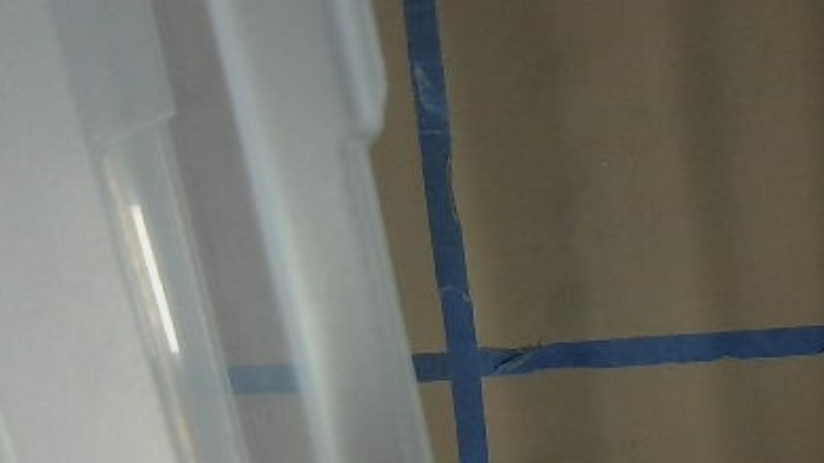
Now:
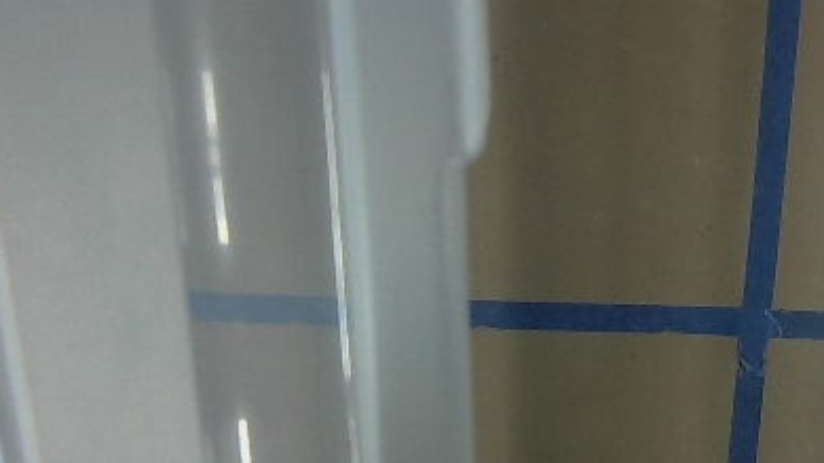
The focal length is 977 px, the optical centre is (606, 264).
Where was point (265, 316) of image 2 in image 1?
[698, 355]
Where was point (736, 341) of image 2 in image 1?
out of view
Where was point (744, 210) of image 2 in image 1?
out of view
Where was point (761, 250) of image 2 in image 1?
out of view
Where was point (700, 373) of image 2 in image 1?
out of view
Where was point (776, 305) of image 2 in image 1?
out of view
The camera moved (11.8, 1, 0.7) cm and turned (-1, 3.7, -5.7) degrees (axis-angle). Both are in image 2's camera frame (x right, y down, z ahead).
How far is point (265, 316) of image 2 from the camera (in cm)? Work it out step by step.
Match in image 1: (698, 355)
Lens distortion: small
Without the rotation = (698, 355) rotated by (1, -3.7, 5.7) degrees = (626, 343)
Shift in x = 626 - 265 = 361 px
Pixels from centre = 626 - 606 = 20 px
Depth = (focal length * move right - pixels from centre * move ahead) / shift = (977 * 11.8 - 20 * 0.7) / 361 = (11528.6 - 14) / 361 = 11514.6 / 361 = 31.9 cm
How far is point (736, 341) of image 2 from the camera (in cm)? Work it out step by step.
Match in image 1: out of view, so can't triangulate
Depth ≈ 32.7 cm
